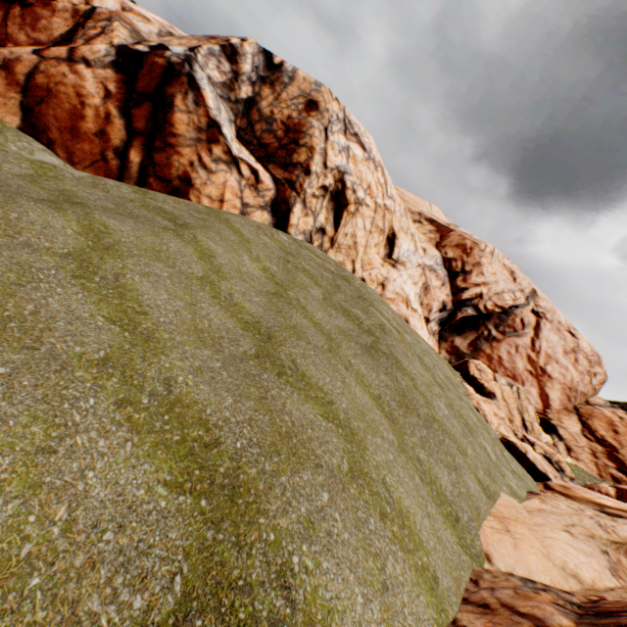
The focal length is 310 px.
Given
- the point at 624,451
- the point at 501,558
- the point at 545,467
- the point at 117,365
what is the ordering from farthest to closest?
the point at 624,451 > the point at 545,467 > the point at 501,558 > the point at 117,365

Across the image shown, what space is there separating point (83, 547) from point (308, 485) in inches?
101

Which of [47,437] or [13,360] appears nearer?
[47,437]

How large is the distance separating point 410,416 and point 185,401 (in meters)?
7.15

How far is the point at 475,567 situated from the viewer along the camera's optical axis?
6.74 meters

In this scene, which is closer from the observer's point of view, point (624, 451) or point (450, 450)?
point (450, 450)

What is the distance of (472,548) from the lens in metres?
7.28

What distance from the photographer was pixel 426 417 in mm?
10086

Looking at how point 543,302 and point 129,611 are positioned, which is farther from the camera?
point 543,302

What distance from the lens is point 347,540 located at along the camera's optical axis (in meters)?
4.04

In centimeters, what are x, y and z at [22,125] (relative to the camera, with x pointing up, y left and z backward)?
(1067, 1657, -1783)

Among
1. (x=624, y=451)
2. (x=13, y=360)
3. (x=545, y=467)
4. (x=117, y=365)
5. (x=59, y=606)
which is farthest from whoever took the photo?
(x=624, y=451)

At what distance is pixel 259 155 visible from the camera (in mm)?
20828

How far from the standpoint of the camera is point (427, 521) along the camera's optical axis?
6.25 meters

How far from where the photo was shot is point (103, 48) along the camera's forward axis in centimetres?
1814

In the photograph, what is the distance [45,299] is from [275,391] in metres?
4.04

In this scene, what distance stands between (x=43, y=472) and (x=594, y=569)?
39.0 feet

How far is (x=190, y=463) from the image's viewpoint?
3.92m

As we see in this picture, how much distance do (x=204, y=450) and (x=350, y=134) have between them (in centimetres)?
2445

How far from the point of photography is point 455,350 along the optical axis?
3747cm

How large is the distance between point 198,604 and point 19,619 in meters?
1.29

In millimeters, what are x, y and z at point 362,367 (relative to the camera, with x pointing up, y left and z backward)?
(-1791, -1630, -10328)

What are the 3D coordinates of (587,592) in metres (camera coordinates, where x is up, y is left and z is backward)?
(-6.18, -6.07, -6.95)
